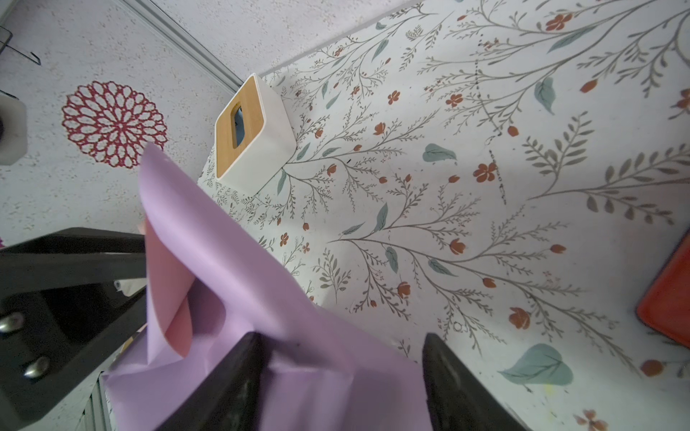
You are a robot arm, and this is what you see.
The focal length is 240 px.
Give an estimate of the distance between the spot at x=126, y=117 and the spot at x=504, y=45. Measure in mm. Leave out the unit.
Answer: 712
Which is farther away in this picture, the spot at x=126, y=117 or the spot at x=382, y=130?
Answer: spot at x=126, y=117
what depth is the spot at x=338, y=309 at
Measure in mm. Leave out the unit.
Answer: 234
